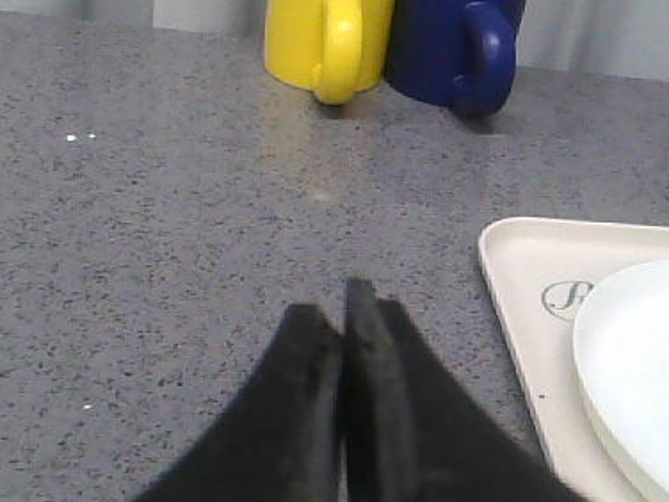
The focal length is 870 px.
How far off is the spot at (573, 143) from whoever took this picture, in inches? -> 22.6 inches
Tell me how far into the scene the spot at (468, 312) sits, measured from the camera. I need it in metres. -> 0.410 metres
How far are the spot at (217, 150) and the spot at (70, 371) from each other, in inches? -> 7.6 inches
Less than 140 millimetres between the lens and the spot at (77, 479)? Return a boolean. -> False
